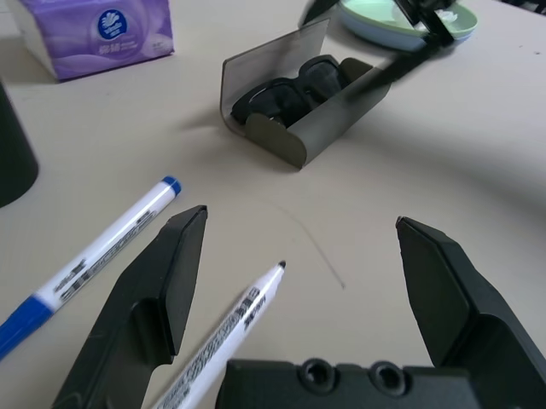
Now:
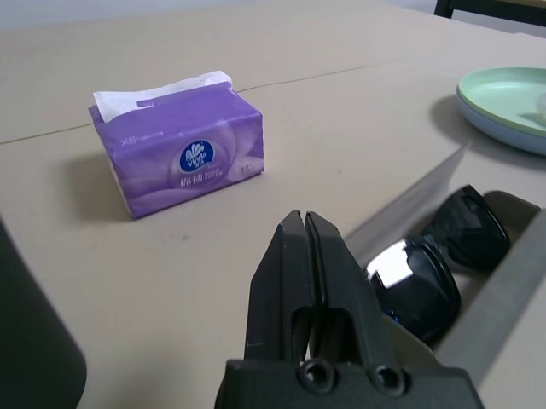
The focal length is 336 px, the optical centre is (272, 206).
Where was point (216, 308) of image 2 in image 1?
[139, 131]
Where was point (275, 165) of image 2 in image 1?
[185, 49]
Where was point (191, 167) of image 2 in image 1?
[108, 35]
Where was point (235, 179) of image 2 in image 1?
[149, 55]
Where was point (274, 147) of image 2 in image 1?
[183, 38]
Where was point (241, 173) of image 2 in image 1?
[154, 49]
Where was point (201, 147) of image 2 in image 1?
[116, 17]
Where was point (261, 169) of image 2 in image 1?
[171, 50]
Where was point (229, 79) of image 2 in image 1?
out of view
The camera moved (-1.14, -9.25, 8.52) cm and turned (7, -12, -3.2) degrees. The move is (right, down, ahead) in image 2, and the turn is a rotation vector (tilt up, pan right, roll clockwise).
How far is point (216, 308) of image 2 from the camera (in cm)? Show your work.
In image 1: (139, 131)
Lens distortion: small
Corrected for the turn = (139, 131) rotated by (-7, 12, 3.2) degrees = (220, 171)
Disparity in y = 171 - 308 = -137 px
Pixels from centre = 171 - 206 = -35 px
Depth = (focal length * move down - pixels from centre * move ahead) / disparity = (336 * (-9.25) - (-35) * 8.52) / (-137) = (-3108 - (-298.2)) / (-137) = -2809.8 / (-137) = 20.5 cm
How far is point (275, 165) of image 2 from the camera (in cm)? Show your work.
In image 1: (185, 49)
Lens distortion: small
Corrected for the turn = (185, 49) rotated by (-7, 12, 3.2) degrees = (267, 98)
Disparity in y = 98 - 165 = -67 px
Pixels from centre = 98 - 206 = -108 px
Depth = (focal length * move down - pixels from centre * move ahead) / disparity = (336 * (-9.25) - (-108) * 8.52) / (-67) = (-3108 - (-920.16)) / (-67) = -2187.84 / (-67) = 32.7 cm
